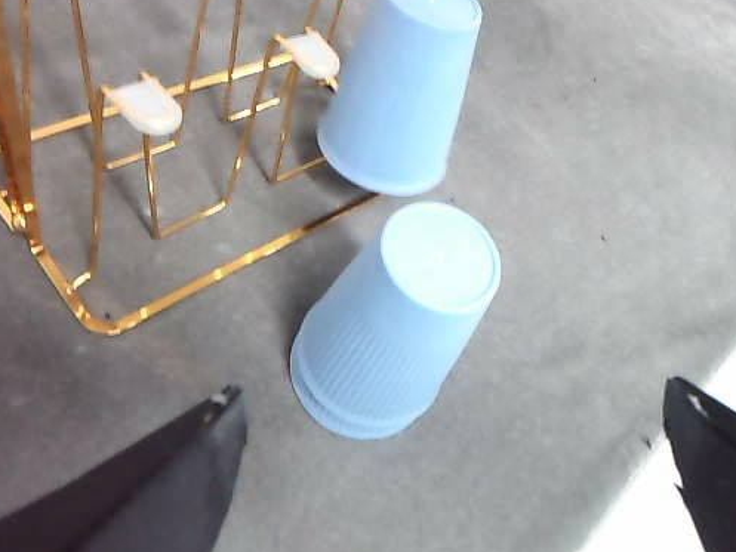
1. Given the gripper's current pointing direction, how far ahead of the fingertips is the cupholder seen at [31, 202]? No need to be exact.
20 centimetres
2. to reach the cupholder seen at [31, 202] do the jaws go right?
nope
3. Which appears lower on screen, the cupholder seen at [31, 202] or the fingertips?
the fingertips
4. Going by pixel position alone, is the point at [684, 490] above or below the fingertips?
below
